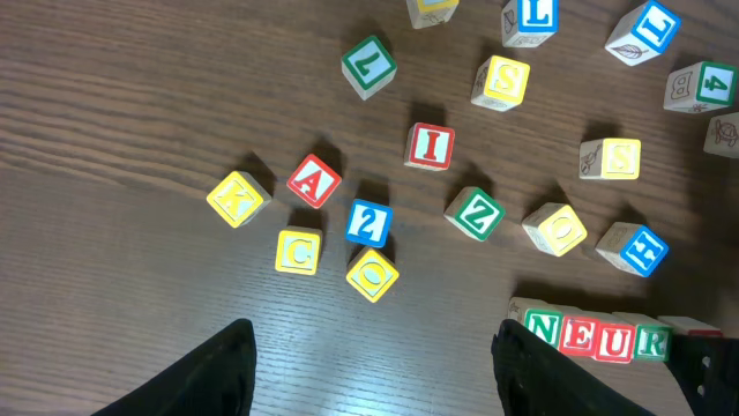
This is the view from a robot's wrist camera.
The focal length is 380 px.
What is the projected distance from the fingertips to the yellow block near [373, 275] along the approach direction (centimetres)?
About 16 cm, forward only.
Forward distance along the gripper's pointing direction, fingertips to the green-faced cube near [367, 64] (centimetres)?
Looks like 21 cm.
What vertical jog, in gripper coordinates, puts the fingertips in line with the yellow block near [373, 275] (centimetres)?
In the gripper's own frame, the vertical correction needed to align with the yellow block near [373, 275] is 9 cm down.
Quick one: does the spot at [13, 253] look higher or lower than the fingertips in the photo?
The spot at [13, 253] is higher in the photo.
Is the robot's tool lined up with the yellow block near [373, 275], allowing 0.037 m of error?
nope
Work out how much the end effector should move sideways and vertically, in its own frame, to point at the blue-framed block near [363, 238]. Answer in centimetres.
It's 1 cm to the left and 7 cm down in the gripper's frame.
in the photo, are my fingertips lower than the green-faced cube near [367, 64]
Yep.
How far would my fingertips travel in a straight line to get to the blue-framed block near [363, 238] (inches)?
Approximately 7 in.
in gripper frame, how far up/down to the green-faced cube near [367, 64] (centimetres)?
The up/down offset of the green-faced cube near [367, 64] from the tool axis, in the gripper's frame, is 5 cm up.
